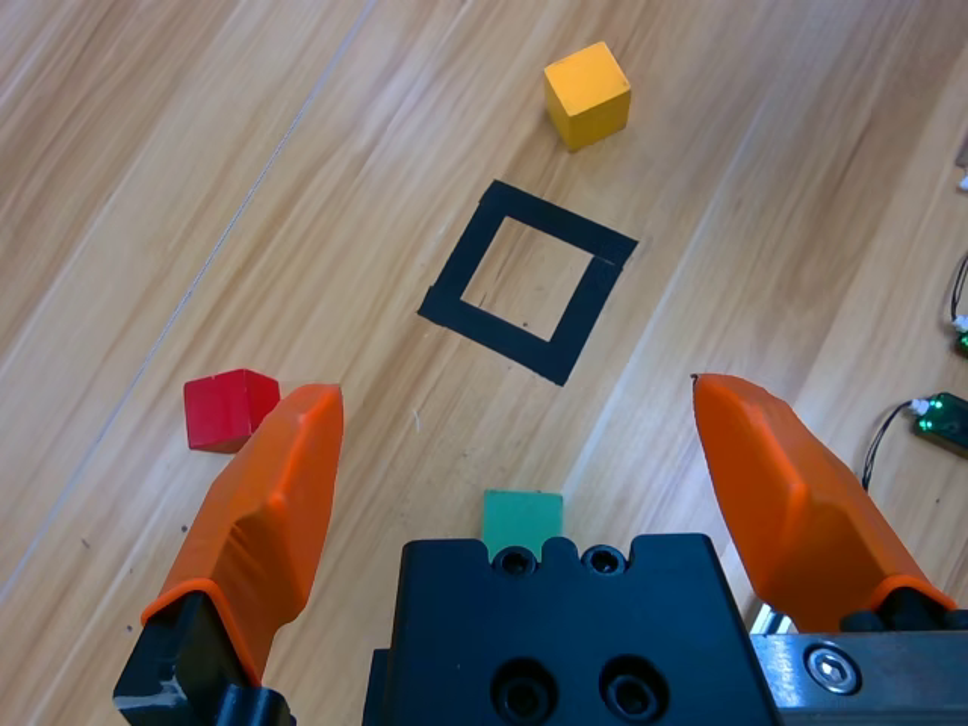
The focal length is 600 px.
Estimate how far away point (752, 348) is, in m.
0.340
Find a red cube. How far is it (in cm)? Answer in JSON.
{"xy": [229, 410], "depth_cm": 33.9}
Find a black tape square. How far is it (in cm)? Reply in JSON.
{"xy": [462, 254], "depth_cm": 38.1}
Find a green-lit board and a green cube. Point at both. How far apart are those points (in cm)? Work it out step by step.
Green-lit board: pixel (946, 425), depth ≈ 30.2 cm
Green cube: pixel (522, 519), depth ≈ 30.0 cm
Offset in the image plane ≈ 22.2 cm
Depth offset = 30.2 − 30.0 = 0.2 cm
Straight-line distance = √(offset in the image plane² + depth offset²) = √(22.2² + 0.2²) = 22.2 cm
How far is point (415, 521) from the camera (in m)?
0.350
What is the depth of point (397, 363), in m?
0.373
